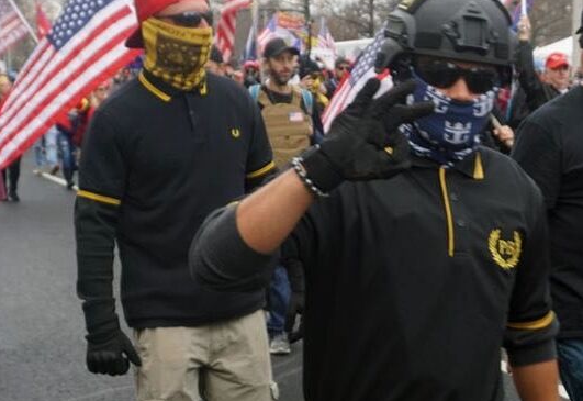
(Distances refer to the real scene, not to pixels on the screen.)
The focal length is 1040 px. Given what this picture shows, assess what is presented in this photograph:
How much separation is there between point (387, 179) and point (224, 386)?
166 cm

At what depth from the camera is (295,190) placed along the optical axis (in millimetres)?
2047

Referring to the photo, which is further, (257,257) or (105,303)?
(105,303)

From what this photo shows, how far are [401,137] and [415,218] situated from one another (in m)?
0.25

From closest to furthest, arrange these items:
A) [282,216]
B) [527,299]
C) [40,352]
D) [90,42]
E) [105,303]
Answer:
[282,216], [527,299], [105,303], [90,42], [40,352]

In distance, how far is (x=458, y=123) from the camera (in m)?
2.22

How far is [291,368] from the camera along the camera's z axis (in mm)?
6748

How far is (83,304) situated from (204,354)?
1.51 ft

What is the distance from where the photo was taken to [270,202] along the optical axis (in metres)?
2.07

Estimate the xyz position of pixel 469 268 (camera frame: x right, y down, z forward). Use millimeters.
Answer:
(387, 148, 2245)

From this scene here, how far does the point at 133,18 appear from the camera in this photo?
567cm

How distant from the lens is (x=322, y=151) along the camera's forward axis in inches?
78.6

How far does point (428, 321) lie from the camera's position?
2.23m

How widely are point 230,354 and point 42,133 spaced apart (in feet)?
9.08

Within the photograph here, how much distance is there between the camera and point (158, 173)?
3564 mm

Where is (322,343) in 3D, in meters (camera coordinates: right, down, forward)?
(0.07, 0.32, 2.34)

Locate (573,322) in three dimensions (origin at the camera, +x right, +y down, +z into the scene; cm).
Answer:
(93, 40, 337)

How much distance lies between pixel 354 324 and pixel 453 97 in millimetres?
537

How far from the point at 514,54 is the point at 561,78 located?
28.3ft

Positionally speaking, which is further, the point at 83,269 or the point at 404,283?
the point at 83,269

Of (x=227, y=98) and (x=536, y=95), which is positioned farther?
(x=536, y=95)

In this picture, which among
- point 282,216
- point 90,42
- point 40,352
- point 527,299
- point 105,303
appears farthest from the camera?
point 40,352

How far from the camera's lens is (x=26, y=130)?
6.00 metres
